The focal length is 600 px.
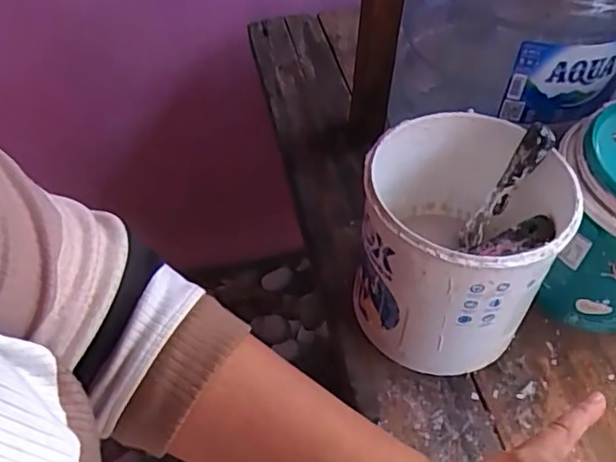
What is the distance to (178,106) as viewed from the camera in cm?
114.0

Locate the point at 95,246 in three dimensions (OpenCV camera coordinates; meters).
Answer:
(-0.111, 0.008, 0.317)

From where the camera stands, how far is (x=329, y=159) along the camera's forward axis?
0.748m

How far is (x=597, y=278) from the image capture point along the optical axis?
1.780ft

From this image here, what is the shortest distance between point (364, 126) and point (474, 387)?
32.9 cm

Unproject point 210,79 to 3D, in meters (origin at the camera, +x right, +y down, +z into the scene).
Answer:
(-0.172, -0.267, 1.068)

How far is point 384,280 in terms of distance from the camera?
1.670 feet

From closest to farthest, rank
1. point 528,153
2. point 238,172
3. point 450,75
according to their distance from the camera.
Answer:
point 528,153 < point 450,75 < point 238,172

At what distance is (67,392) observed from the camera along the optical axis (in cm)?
27.2

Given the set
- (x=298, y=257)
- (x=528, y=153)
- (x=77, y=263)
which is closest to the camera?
(x=77, y=263)

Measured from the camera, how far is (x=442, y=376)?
56.7 centimetres

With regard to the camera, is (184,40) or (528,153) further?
(184,40)

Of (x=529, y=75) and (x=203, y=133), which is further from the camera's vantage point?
(x=203, y=133)

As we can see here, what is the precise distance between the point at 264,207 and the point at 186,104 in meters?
0.248

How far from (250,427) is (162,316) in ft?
0.247

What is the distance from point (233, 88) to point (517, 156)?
652 mm

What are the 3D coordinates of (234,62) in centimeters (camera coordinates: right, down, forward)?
(-12.3, -28.4, 102.1)

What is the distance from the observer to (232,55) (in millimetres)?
1015

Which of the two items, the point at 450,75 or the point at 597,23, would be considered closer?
the point at 597,23

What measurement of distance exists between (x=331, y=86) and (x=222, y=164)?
403mm

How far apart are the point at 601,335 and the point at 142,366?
18.65 inches

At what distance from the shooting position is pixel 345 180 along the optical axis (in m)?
0.716

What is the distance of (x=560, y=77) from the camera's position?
0.559m
